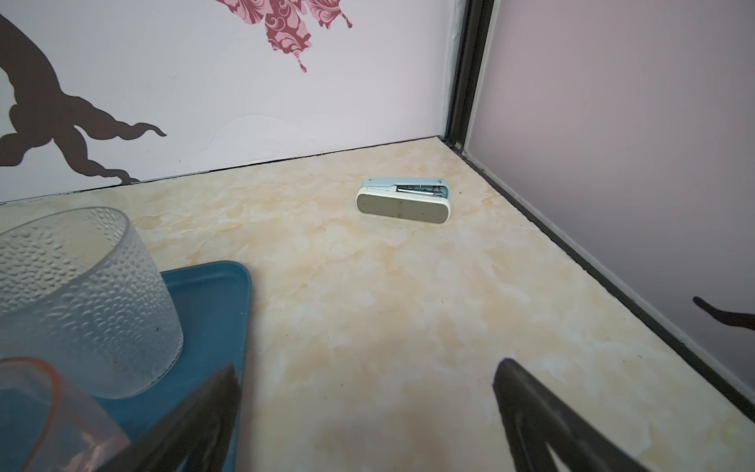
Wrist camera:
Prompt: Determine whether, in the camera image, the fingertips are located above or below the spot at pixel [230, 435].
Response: above

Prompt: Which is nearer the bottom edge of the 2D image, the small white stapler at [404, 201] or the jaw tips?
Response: the jaw tips

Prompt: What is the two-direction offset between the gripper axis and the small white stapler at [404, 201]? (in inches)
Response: right: 1.5 inches / down: 0.8 inches

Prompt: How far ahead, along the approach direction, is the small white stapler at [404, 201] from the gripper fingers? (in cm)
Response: 21.7 centimetres

